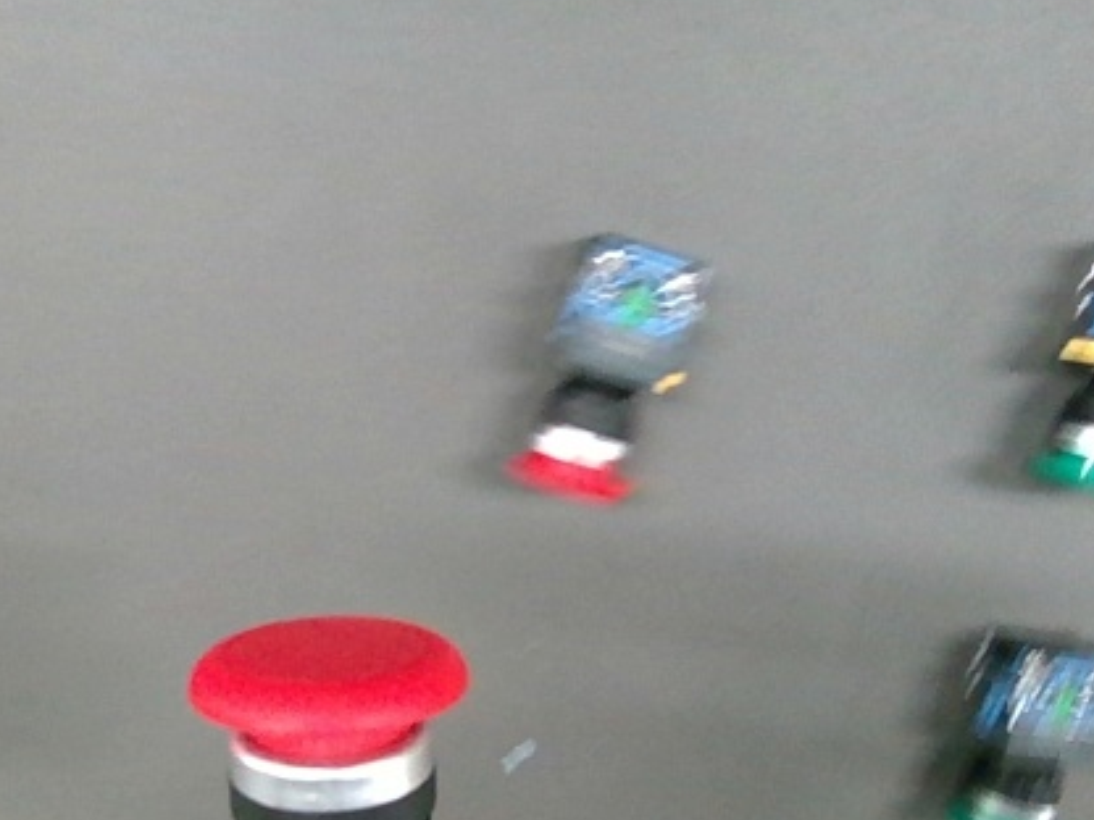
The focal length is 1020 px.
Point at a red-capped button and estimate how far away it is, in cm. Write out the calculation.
Pixel: (311, 689)
Endpoints: (190, 691), (464, 691)
Span in pixels = 464 - 190 = 274 px
Actual span ≈ 3.7 cm
Distance from the camera = focal length · actual span / span in pixels = 1020 · 3.7 / 274 = 13.8 cm
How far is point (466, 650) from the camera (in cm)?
37.1
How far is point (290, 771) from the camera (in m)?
0.135
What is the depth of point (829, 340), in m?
0.333
